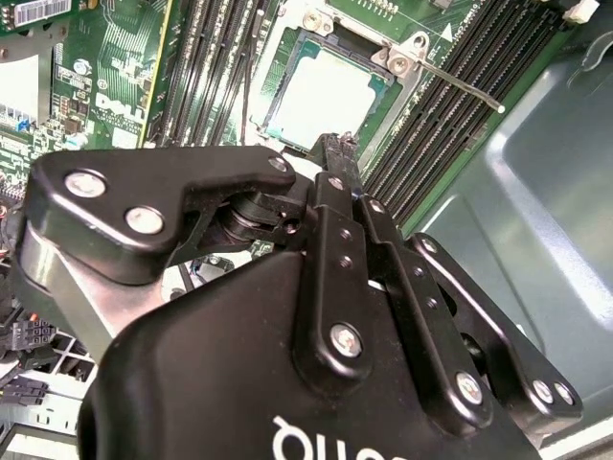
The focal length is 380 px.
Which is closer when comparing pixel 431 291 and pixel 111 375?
pixel 111 375

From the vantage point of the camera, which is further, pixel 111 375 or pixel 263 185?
pixel 263 185

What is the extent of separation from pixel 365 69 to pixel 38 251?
0.161 m

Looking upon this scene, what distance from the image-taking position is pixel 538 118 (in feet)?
0.608

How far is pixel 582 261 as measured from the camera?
0.136m

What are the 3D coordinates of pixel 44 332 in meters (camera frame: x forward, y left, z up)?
(0.196, 0.136, -0.054)

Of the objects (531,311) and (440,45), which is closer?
(531,311)

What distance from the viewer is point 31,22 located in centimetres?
13.3

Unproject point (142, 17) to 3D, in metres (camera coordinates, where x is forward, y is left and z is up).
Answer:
(0.178, 0.077, 0.100)

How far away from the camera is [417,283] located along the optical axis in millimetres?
98

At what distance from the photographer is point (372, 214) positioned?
5.11 inches

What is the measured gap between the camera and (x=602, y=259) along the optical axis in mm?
129

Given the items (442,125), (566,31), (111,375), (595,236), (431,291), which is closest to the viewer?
(111,375)

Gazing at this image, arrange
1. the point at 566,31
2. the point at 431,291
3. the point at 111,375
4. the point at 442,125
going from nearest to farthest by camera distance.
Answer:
the point at 111,375 → the point at 431,291 → the point at 566,31 → the point at 442,125

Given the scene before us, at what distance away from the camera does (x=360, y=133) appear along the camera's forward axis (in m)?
0.209

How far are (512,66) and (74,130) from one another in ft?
0.771

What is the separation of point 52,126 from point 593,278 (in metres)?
0.268

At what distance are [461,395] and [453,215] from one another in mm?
164

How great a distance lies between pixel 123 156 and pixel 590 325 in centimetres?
14.8

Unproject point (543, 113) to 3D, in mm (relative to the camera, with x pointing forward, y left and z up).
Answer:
(183, -117, 56)

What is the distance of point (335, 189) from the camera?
5.12 inches

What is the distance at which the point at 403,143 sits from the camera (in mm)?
211
